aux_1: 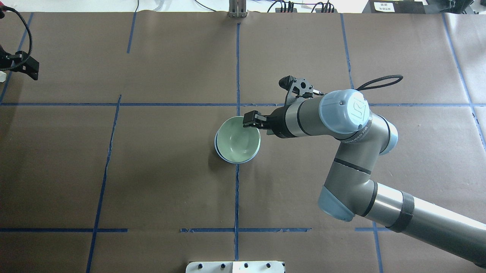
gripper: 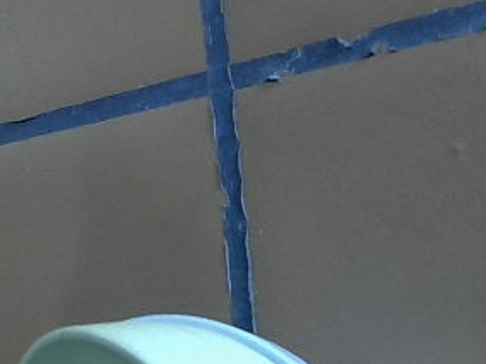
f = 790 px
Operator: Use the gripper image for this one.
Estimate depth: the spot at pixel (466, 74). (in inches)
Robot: About 10.3 inches
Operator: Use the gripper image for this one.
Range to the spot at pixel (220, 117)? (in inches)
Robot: About 11.8 inches
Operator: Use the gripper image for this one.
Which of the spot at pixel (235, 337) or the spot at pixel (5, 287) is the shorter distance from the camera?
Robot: The spot at pixel (235, 337)
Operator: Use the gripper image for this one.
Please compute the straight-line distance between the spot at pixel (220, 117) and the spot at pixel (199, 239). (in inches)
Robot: About 1.9 inches
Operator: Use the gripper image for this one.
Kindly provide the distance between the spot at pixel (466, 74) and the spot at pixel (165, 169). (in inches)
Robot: About 4.6 inches
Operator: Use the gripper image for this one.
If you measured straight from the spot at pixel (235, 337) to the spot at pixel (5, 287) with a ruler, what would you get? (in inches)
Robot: About 5.4 inches
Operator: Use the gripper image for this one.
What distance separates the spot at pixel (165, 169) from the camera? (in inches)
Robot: About 12.1 inches
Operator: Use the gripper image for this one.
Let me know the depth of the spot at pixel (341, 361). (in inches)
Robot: About 10.7 inches
